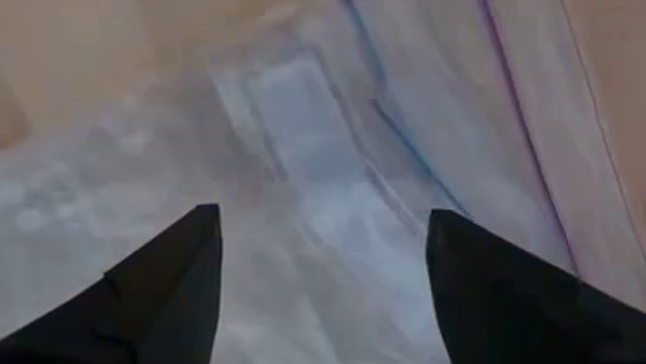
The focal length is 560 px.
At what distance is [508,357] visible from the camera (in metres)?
0.080

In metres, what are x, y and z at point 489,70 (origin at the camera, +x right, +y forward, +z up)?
(0.045, 0.155, 0.031)

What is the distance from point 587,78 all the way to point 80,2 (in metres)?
0.140

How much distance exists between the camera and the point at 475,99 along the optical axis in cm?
15.6

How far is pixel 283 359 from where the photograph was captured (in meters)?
0.170

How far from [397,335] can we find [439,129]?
61mm

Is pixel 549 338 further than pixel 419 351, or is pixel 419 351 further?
pixel 419 351

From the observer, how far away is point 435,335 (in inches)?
6.86

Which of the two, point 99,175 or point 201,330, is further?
point 99,175

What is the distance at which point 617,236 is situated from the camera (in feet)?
0.557

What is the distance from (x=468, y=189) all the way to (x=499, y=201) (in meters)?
0.010

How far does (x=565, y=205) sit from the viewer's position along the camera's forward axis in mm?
167

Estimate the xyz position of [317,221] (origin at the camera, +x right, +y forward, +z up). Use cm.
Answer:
(-0.2, 15.9, -1.1)

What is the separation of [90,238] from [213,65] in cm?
6.2

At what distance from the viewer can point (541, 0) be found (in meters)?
0.152

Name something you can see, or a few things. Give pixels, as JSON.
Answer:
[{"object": "clear plastic bag", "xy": [283, 221]}]

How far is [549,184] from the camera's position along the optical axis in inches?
6.49

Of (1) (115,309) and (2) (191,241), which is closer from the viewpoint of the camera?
(1) (115,309)
